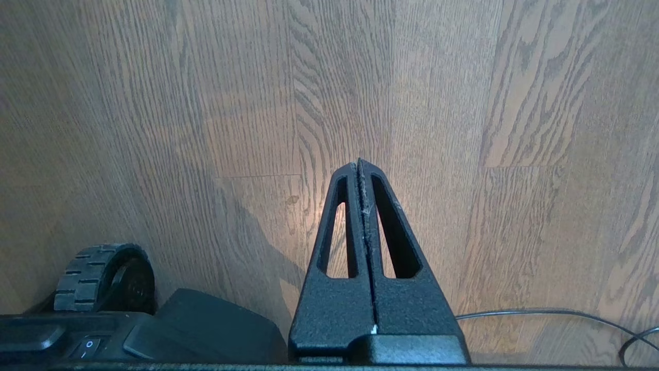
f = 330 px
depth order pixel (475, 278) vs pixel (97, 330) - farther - Pixel (475, 278).
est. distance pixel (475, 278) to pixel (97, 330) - 521 mm.
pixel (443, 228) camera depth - 501 mm.
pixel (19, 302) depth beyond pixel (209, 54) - 164 mm.
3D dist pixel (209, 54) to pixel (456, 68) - 307 mm.
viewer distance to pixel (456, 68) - 409 mm.
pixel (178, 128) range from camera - 447 mm.
